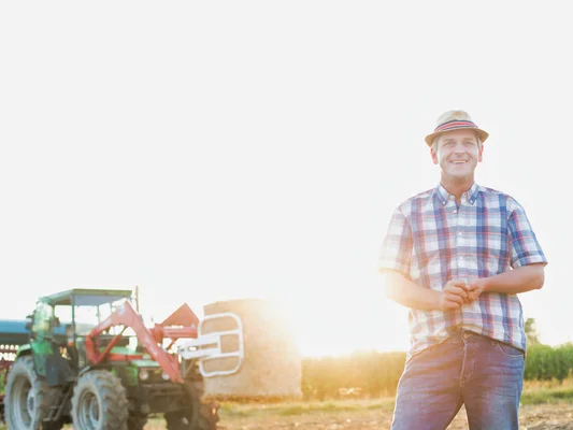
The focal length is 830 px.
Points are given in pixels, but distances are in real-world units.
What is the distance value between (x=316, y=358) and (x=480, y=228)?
69.3 ft

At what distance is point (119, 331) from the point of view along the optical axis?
10.00 m

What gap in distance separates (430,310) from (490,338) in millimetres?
196

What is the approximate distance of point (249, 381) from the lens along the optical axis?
229 inches

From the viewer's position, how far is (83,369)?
9.75 metres

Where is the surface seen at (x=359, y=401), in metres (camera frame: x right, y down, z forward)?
(1.54, 3.93, 17.58)

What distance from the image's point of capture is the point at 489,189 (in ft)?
8.92

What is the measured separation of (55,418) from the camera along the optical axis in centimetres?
1025

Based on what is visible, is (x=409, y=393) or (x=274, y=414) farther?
(x=274, y=414)

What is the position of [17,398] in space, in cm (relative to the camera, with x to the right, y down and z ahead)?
(-370, 252, 1148)

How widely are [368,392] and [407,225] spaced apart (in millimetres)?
21085

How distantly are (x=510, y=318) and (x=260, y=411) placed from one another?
13.0 m

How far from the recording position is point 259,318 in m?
5.63

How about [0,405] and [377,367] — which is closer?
[0,405]

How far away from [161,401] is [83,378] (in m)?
0.91

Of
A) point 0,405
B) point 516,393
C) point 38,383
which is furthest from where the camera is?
point 0,405

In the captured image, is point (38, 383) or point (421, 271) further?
point (38, 383)

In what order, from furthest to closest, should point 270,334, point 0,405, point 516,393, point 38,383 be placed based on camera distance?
point 0,405, point 38,383, point 270,334, point 516,393

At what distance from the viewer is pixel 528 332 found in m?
41.3

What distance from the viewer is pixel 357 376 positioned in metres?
23.6

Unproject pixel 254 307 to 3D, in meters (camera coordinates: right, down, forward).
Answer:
(-0.22, 0.62, 5.59)

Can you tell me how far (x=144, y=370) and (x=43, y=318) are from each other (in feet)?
7.29

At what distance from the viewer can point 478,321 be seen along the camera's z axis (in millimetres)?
2495
